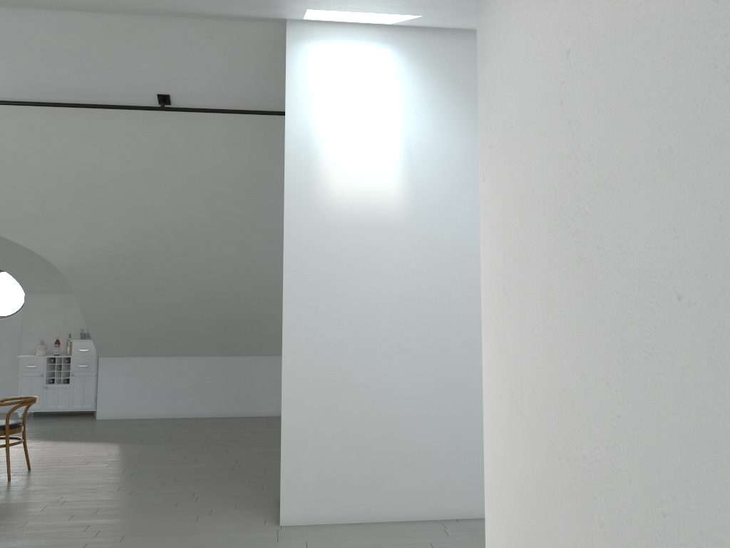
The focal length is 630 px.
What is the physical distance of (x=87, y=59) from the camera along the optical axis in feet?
19.1

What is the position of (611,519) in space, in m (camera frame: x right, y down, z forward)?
(0.47, 0.50, 1.21)

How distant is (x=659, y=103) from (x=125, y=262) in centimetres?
767

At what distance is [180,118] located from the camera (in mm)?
6364

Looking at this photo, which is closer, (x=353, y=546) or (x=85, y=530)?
(x=353, y=546)

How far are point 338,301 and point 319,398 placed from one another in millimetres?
735

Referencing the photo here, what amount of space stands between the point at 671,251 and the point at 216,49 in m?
5.50

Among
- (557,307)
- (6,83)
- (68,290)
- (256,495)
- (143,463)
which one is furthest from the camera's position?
(68,290)

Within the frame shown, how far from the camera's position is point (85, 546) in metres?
4.19

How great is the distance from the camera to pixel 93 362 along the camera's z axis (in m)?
9.56

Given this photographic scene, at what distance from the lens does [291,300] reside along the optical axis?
4.75 metres

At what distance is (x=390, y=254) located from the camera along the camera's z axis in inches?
192

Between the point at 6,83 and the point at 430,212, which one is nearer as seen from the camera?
the point at 430,212

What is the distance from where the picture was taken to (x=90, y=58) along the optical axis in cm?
582

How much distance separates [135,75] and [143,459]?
3.93 metres

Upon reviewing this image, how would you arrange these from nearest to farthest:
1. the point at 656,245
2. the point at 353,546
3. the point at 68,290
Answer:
the point at 656,245, the point at 353,546, the point at 68,290

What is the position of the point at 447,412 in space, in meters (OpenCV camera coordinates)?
(0.63, 1.20, 4.81)

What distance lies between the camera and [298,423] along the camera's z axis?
4675mm

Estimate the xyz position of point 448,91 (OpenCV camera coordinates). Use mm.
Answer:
(671, -1307, 5061)

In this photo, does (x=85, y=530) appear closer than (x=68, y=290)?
Yes

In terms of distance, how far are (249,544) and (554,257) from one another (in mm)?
3559

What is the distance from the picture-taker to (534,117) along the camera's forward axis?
5.30 feet

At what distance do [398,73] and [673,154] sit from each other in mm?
4205
